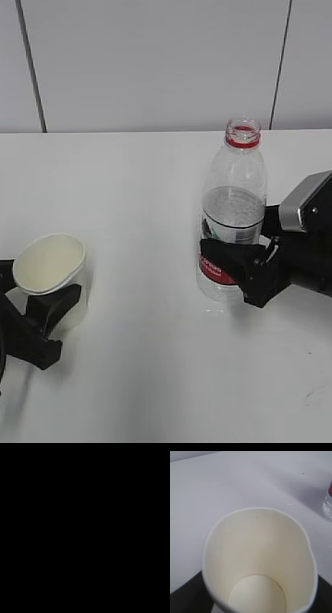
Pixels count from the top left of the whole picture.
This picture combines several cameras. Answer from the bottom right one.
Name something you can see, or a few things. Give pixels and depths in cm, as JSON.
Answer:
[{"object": "cup", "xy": [259, 562], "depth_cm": 15.4}]

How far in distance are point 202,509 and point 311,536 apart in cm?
16.3

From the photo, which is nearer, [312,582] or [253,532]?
[312,582]

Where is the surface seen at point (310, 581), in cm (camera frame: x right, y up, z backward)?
(3.4, -2.8, -9.4)

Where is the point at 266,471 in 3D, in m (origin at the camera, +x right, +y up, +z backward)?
(0.033, 0.130, -0.351)

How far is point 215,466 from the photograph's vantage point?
365 millimetres

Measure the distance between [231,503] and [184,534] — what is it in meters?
0.09

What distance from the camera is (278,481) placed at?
318mm

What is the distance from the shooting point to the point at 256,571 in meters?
0.16

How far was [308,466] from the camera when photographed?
1.189 ft

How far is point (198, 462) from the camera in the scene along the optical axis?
38.1 centimetres

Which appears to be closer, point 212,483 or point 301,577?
point 301,577

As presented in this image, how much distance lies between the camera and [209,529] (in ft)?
0.74

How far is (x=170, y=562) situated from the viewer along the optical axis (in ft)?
0.61

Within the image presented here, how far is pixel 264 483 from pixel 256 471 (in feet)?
0.18

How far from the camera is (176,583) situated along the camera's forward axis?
0.556 feet

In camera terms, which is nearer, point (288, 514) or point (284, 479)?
point (288, 514)

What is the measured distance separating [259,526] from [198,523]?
136mm
